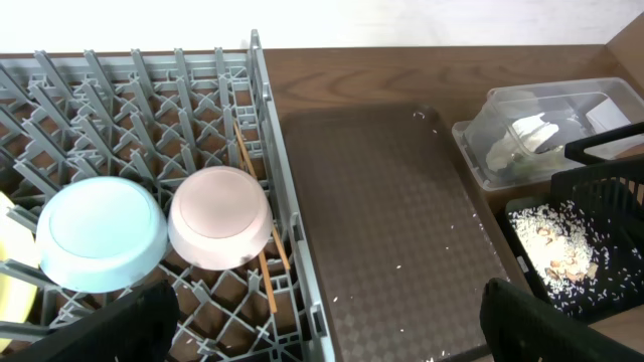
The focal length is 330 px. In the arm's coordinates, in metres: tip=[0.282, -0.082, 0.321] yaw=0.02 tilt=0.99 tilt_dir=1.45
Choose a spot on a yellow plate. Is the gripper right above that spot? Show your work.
Yellow plate: at (18, 249)
Where the gripper would land: (265, 350)
Gap right in the image ≈ -0.267 m
Gap up in the image ≈ 0.088 m
Image right, in the arm's axes = (cos(yaw), sin(yaw)) = (cos(0.02), sin(0.02)) = (1.000, 0.020)
Image up, in the arm's axes = (-sin(yaw), cos(yaw)) = (-0.020, 1.000)
Move = gap right · image right + gap up · image up = -0.267 · (1.000, 0.020) + 0.088 · (-0.020, 1.000) = (-0.269, 0.083) m
Target = tip + move = (0.282, -0.082) + (-0.269, 0.083) = (0.013, 0.001) m
Distance to move = √((-0.269)² + 0.083²) = 0.282 m
Lined up (within 0.02 m)? 0.282 ≥ 0.02, so no
